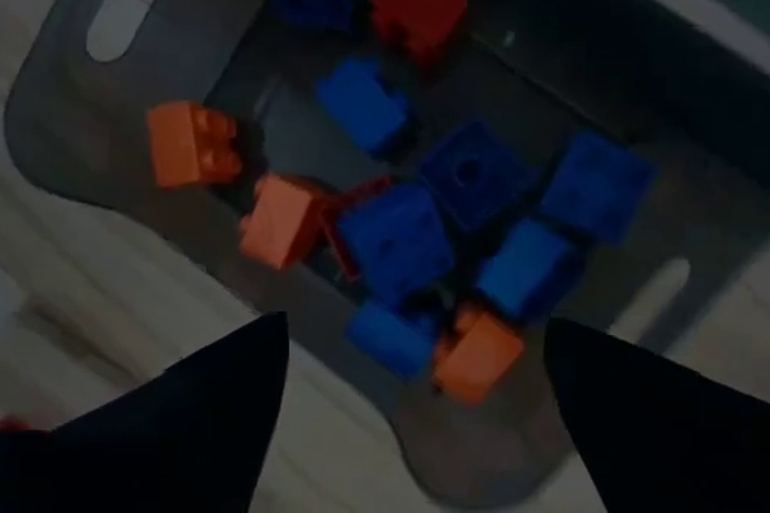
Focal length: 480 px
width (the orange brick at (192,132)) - 32 mm
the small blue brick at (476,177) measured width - 32 mm
